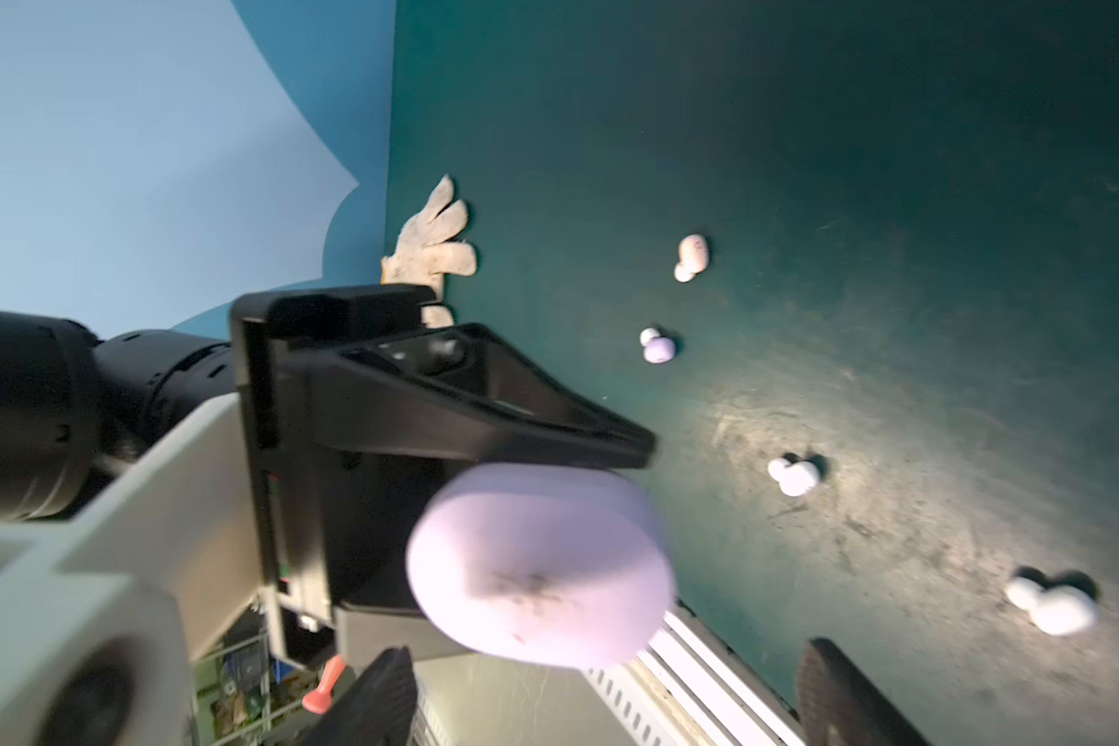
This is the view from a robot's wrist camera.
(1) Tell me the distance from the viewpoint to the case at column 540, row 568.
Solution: approx. 4.0 inches
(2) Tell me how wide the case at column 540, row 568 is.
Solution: approx. 2.2 inches
